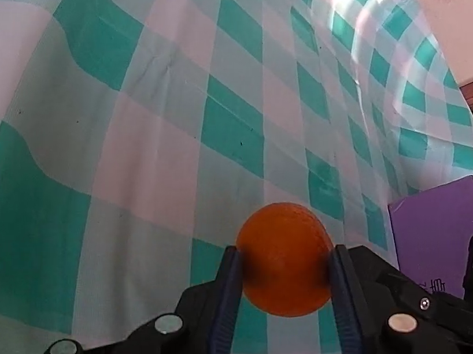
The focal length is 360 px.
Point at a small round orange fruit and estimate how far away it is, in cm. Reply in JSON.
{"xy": [284, 244], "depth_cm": 12.3}
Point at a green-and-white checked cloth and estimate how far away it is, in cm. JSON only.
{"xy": [114, 22], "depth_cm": 16.8}
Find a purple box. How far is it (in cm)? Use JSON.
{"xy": [435, 223], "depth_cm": 40.8}
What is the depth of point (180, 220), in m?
0.167
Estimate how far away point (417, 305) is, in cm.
13.4
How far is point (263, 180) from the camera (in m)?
0.241
